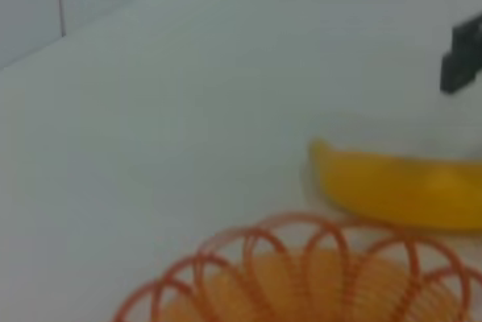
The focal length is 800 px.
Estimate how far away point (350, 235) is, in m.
0.428
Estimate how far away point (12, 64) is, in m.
0.672
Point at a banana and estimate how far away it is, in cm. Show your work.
Location: (398, 190)
Edges: (438, 228), (442, 161)
Size in pixels = √((442 - 438)² + (228 - 161)²) = 67 px
Real size ≈ 3.8 cm
Distance from the camera = focal length · real size / size in pixels = 800 · 3.8 / 67 = 45.4 cm
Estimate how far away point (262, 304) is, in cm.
33.9
